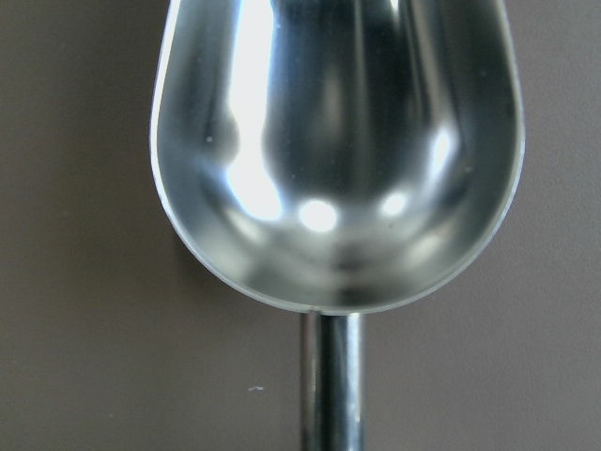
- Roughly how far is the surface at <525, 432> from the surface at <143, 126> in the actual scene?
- ~7.3 in
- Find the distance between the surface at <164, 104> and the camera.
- ~4.8 in
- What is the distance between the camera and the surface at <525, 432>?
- ~6.6 in
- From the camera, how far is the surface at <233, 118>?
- ~5.2 in
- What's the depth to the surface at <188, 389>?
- ~6.7 in
